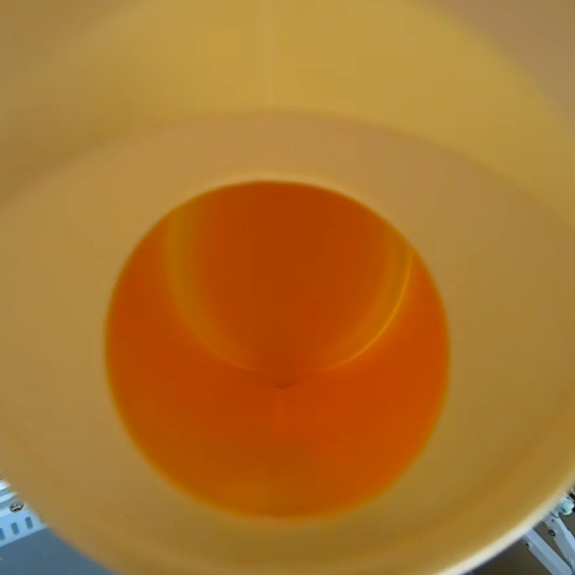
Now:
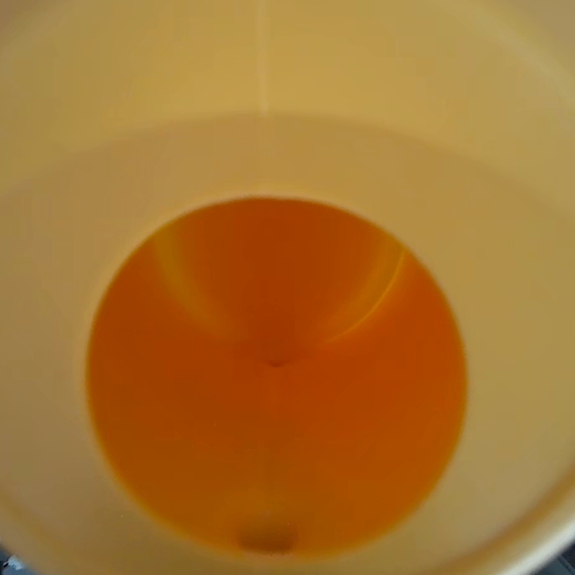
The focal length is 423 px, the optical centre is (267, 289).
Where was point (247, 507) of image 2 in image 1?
moved
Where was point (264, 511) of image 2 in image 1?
moved
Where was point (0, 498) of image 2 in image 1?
moved
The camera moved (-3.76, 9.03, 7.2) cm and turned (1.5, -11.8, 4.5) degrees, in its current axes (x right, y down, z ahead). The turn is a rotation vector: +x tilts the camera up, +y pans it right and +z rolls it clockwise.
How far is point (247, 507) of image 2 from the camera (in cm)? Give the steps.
In image 1: it moved, so can't triangulate
Estimated depth ~ 6.0 cm
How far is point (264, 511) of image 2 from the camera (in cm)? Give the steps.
In image 1: it moved, so can't triangulate
Estimated depth ~ 6.0 cm
